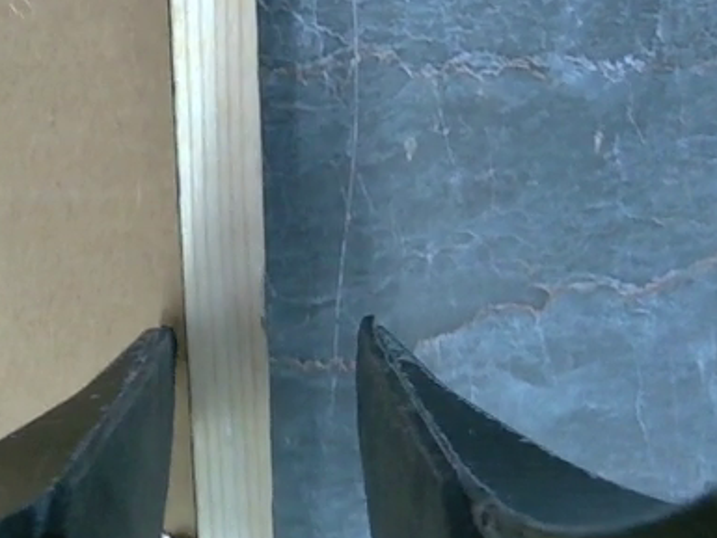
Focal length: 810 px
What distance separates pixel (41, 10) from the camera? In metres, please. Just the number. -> 0.145
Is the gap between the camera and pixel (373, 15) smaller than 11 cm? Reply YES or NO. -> NO
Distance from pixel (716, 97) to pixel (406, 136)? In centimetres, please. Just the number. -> 6.6
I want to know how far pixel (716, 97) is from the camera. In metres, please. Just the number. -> 0.174
